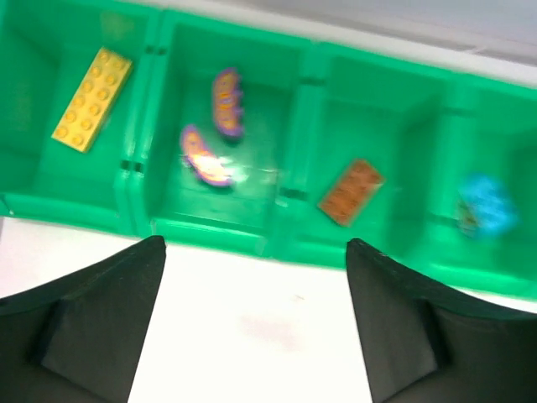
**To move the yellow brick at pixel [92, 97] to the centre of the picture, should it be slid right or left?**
right

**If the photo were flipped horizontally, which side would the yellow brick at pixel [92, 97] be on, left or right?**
right

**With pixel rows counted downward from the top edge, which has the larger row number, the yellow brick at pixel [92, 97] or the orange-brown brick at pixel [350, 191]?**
the orange-brown brick

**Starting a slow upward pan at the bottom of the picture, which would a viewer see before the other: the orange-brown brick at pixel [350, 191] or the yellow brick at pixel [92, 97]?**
the orange-brown brick

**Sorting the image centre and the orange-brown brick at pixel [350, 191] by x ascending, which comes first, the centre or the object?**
the centre

